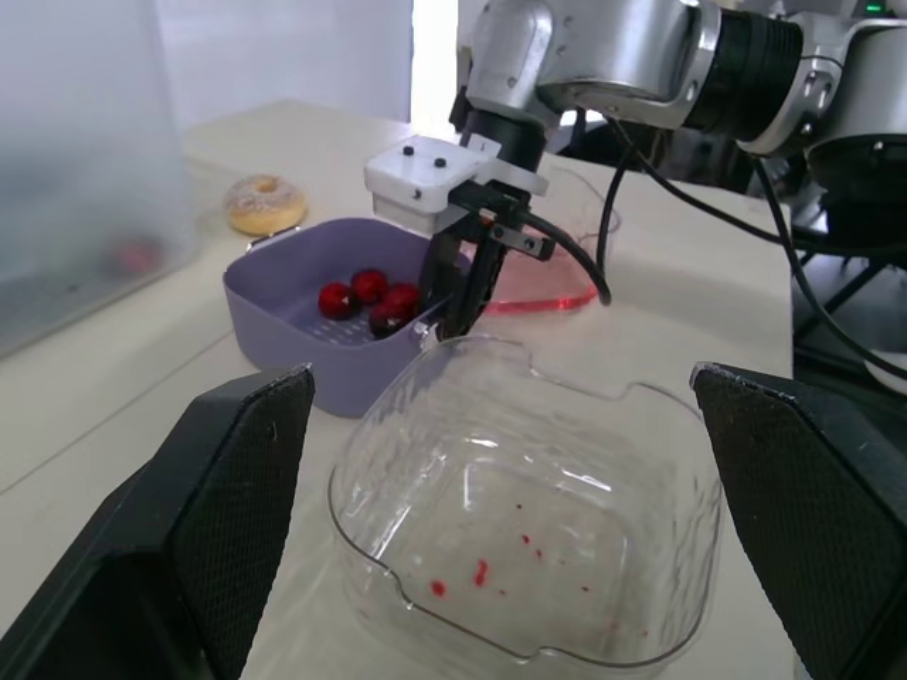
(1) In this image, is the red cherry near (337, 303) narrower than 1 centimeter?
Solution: no
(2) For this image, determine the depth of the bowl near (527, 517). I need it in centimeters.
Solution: It's roughly 30.0 centimeters from the lens.
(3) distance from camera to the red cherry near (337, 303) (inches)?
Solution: Depth: 16.7 inches.
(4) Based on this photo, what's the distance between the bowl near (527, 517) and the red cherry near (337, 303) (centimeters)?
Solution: roughly 21.7 centimeters
